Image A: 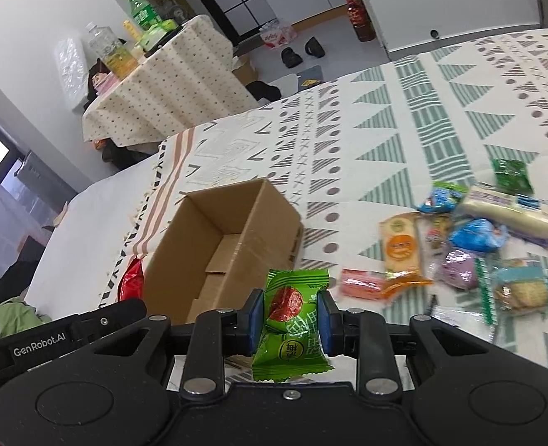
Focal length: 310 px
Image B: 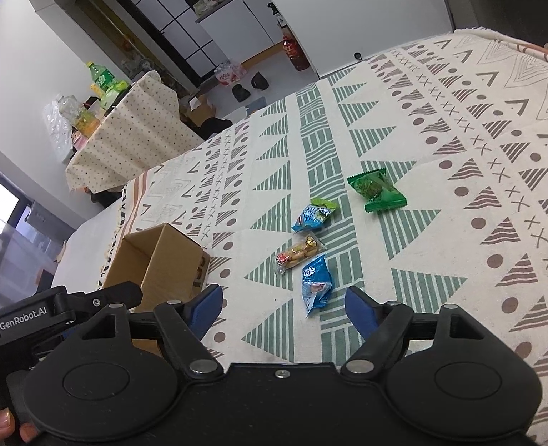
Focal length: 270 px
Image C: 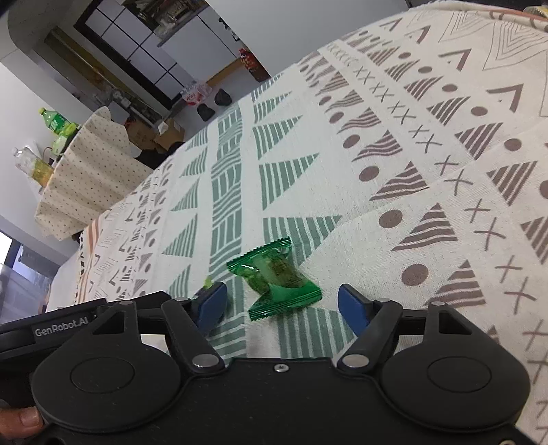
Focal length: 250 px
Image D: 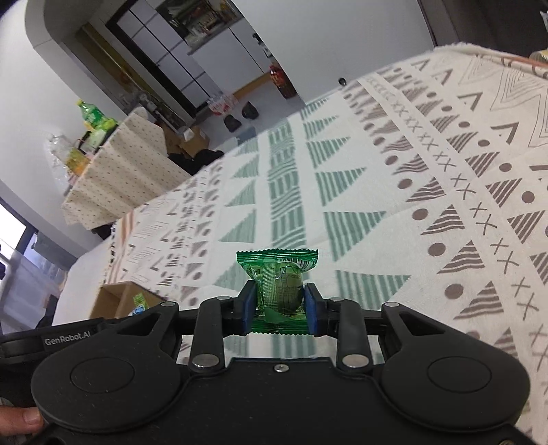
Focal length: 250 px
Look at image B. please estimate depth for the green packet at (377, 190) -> Roughly 28.3 cm
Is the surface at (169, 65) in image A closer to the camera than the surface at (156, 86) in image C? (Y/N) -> Y
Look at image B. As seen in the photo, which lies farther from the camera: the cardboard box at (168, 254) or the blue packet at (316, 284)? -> The cardboard box
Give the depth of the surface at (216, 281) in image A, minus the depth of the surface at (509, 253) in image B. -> 26.2 cm
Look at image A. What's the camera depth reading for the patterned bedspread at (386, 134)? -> Roughly 45.0 cm
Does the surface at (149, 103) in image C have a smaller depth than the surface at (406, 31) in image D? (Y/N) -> N
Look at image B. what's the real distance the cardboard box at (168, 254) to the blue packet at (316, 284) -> Roughly 20.7 cm
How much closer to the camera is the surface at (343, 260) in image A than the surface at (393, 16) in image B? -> 67.6 cm
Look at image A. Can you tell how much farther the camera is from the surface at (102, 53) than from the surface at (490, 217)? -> Roughly 48.1 cm
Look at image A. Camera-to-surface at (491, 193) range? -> Roughly 27.1 cm
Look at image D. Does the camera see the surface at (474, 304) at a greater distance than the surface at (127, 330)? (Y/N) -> Y
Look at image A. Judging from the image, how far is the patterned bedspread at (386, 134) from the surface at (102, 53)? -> Roughly 85.8 cm
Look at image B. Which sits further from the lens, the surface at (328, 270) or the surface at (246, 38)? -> The surface at (246, 38)
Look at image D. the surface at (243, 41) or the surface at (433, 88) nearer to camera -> The surface at (433, 88)
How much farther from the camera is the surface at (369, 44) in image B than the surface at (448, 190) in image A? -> 89.6 cm
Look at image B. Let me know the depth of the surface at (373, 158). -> Roughly 34.4 cm
